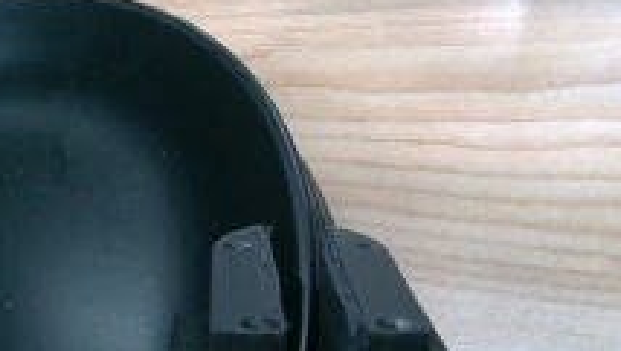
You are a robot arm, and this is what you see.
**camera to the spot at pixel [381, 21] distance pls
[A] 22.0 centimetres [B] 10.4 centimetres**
A

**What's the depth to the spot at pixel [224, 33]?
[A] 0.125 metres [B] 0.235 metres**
B

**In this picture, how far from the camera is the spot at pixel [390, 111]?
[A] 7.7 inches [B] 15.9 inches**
A

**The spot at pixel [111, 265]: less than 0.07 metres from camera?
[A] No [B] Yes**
A

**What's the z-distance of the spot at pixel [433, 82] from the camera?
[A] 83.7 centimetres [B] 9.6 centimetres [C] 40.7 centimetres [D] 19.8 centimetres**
D

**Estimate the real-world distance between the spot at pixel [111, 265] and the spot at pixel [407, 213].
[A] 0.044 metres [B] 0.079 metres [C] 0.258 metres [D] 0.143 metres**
B

